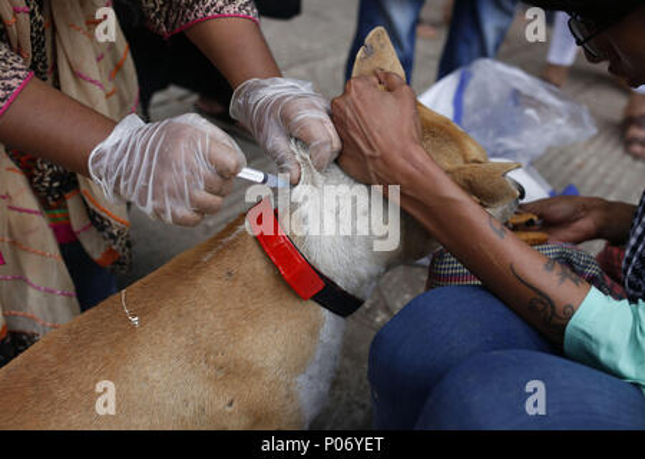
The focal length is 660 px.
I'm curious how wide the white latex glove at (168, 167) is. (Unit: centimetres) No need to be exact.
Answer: ~10 cm.
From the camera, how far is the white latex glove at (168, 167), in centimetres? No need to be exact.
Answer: ~63 cm.
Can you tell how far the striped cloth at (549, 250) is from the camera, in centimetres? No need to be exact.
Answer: ~76 cm.
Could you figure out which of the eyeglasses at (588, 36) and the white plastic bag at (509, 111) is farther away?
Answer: The white plastic bag.
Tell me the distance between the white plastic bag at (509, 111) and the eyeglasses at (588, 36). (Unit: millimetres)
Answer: ~723 mm.
